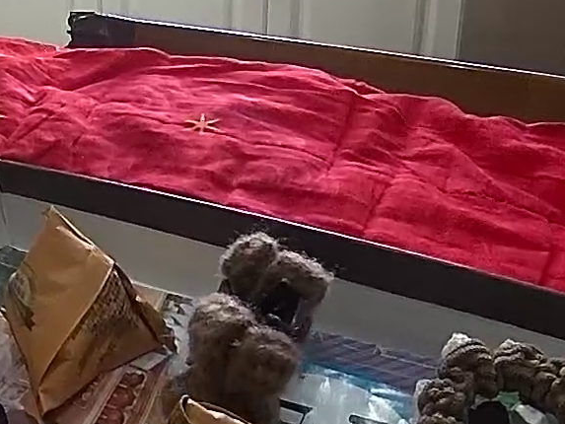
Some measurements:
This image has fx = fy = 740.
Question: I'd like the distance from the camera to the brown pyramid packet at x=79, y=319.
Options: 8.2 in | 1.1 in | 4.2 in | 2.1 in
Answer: 8.2 in

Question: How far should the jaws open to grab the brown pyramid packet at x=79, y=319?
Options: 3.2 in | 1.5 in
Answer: 1.5 in

